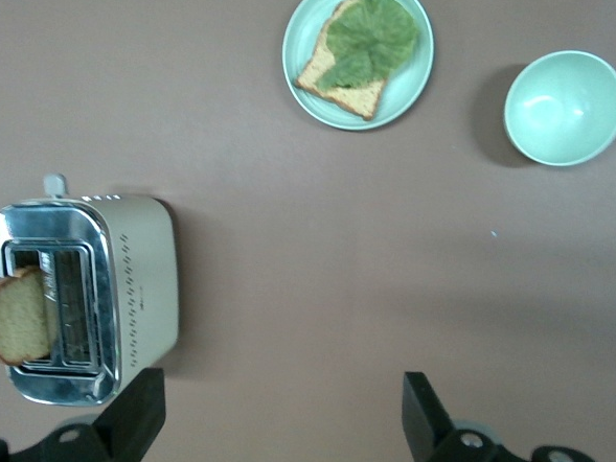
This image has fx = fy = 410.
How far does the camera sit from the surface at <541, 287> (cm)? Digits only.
56.5
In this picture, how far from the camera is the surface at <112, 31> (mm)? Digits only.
606
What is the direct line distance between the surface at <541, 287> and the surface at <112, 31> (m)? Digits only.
0.726
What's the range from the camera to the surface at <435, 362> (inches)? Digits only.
23.5
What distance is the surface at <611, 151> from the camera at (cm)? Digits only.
53.5
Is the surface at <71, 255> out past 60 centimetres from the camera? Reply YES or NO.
NO
